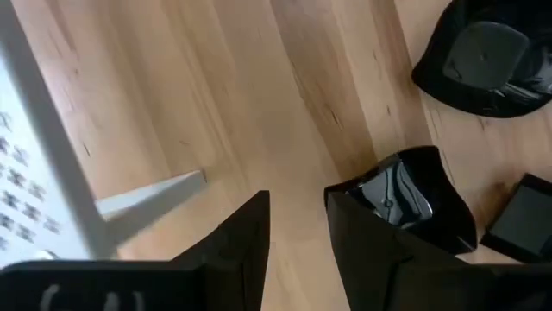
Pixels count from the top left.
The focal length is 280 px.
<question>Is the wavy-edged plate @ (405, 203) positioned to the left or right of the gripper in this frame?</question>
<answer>right</answer>
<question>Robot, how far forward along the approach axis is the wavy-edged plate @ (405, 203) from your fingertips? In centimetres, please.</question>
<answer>9.2 cm</answer>
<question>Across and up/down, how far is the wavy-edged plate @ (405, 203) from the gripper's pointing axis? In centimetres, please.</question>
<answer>8.7 cm right, 5.0 cm down</answer>
